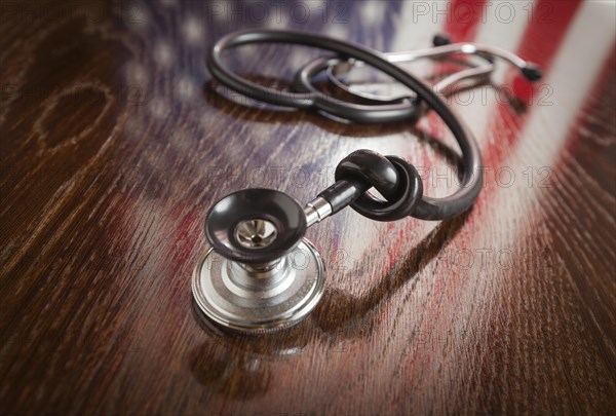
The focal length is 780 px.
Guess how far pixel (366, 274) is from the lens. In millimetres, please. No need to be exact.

331

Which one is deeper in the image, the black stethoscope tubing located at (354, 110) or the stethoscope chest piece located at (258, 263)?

black stethoscope tubing

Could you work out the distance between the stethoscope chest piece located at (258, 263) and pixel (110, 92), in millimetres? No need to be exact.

198

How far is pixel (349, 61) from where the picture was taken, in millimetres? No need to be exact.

489

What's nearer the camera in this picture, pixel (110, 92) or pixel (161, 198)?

pixel (161, 198)

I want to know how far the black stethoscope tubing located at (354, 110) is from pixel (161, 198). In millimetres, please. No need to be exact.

124

